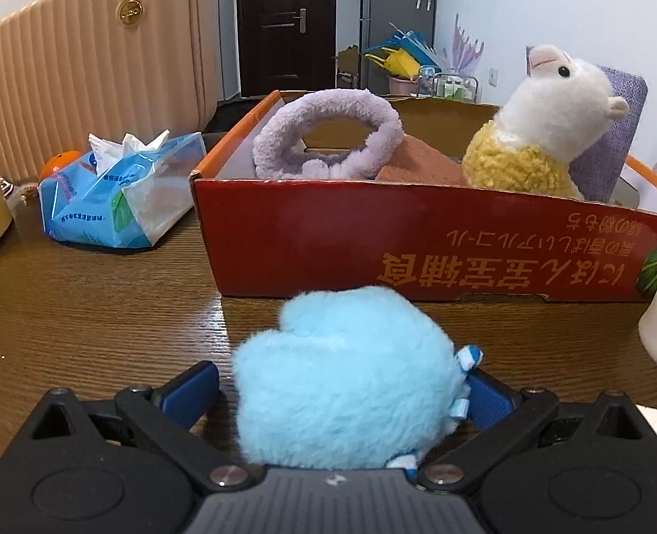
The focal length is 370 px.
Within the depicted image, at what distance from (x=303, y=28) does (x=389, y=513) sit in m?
4.74

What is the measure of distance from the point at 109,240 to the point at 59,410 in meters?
0.18

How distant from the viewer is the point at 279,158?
21.7 cm

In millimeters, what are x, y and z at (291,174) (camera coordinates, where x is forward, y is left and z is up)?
(220, 22, 56)

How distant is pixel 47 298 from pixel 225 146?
0.522 ft

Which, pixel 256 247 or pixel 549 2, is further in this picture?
pixel 549 2

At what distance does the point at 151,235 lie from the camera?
0.23m

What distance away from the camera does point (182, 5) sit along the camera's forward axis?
0.906 feet

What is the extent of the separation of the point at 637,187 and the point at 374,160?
0.780 ft

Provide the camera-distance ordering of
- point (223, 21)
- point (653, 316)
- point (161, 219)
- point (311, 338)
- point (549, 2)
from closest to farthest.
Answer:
point (311, 338) < point (653, 316) < point (161, 219) < point (549, 2) < point (223, 21)

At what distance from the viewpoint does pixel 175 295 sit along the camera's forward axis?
0.657 ft

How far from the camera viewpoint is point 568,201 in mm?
146

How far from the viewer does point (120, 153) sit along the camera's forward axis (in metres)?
0.24

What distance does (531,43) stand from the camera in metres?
1.09

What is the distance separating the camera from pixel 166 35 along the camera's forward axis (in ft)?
0.90

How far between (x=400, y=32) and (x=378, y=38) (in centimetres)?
17.0

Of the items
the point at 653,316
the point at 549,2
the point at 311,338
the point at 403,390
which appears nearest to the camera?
the point at 403,390

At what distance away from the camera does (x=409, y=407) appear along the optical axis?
4.12 inches

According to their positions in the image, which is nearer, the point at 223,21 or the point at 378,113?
the point at 378,113

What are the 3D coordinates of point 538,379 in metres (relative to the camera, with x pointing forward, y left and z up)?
(0.150, -0.100, -0.053)

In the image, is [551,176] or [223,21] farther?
[223,21]

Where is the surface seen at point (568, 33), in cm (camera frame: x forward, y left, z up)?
(83.4, -77.8, 77.5)

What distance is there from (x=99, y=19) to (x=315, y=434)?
39.4 centimetres
